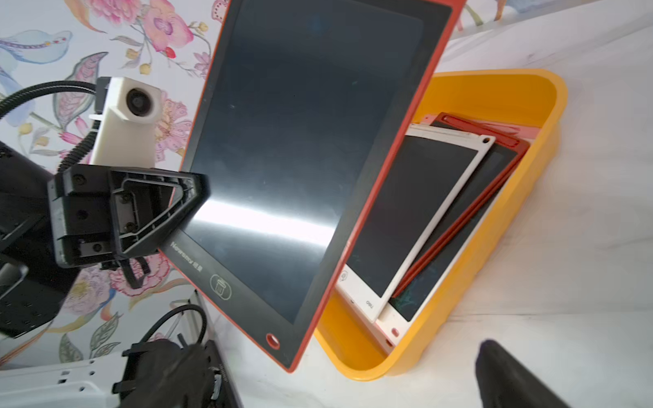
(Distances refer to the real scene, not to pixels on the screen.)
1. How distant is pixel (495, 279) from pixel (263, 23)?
approx. 11 inches
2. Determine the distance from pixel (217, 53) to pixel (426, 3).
approx. 5 inches
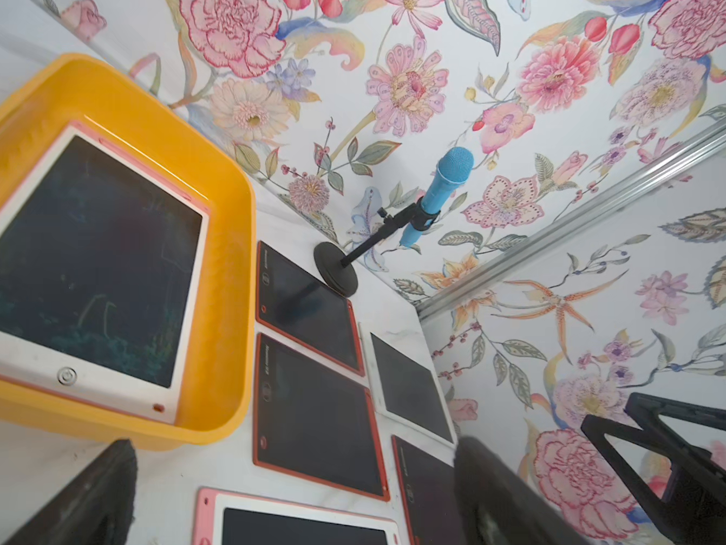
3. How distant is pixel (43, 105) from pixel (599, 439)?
approx. 22 inches
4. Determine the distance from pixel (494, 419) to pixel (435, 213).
approx. 17 inches
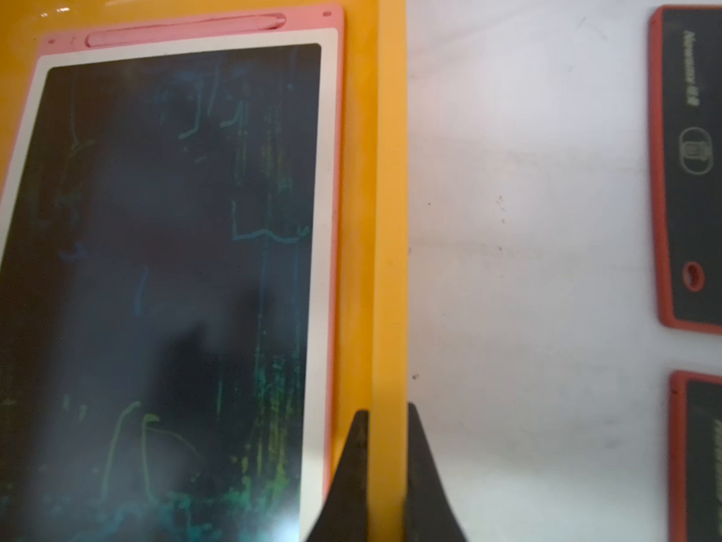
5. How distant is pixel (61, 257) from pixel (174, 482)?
approx. 4 inches
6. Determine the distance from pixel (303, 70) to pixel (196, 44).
approx. 2 inches
